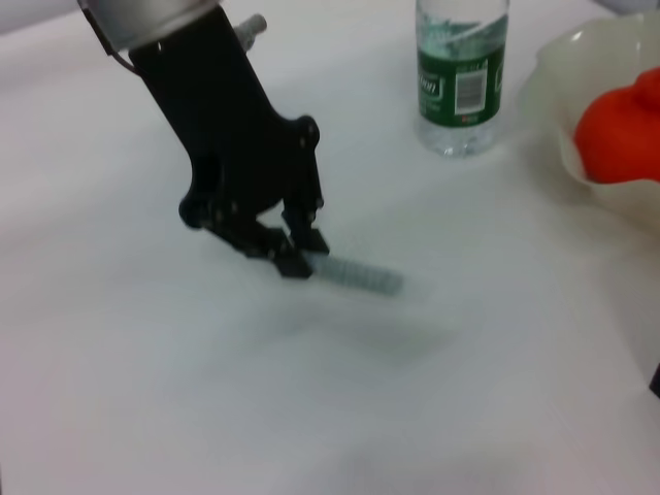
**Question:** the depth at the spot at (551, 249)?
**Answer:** 396 millimetres

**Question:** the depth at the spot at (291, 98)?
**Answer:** 548 millimetres

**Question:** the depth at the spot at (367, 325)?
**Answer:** 373 millimetres

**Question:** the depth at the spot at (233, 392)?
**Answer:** 352 millimetres

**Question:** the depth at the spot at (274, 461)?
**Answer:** 322 millimetres

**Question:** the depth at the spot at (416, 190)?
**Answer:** 449 millimetres

